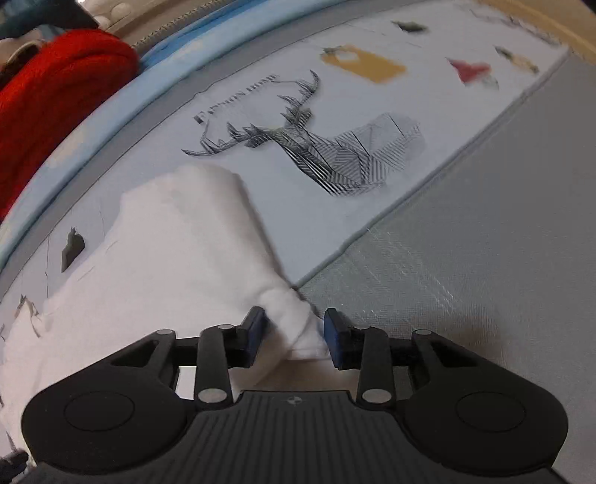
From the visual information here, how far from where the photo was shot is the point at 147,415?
1.81 inches

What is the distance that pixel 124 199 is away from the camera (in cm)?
29.0

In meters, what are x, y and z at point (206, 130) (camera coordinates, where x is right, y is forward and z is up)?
(-0.107, 0.299, 0.143)

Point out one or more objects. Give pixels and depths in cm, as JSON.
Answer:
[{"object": "grey sheet", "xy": [484, 317], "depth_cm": 14.3}]

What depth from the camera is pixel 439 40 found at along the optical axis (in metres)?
0.290

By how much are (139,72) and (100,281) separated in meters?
0.556

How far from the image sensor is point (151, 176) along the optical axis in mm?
292

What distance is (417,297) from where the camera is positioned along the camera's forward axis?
0.532ft

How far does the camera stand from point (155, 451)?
1.45 inches

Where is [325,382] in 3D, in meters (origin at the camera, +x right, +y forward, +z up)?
(0.017, 0.146, -0.075)

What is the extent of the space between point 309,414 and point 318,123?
259 millimetres

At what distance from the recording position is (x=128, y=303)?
22.1cm

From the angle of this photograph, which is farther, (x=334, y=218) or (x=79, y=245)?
(x=79, y=245)

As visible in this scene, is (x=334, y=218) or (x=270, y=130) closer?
(x=334, y=218)

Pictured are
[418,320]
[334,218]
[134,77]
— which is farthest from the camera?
[134,77]

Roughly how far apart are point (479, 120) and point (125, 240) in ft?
1.260

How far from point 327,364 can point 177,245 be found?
6.44 inches

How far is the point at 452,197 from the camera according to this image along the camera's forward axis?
0.604 ft
